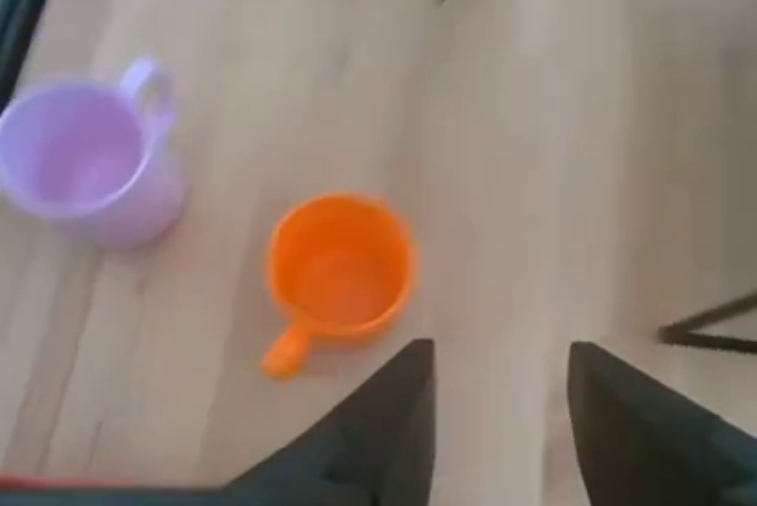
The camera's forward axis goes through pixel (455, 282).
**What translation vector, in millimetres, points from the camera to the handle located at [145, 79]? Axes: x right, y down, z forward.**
-192, -124, 365

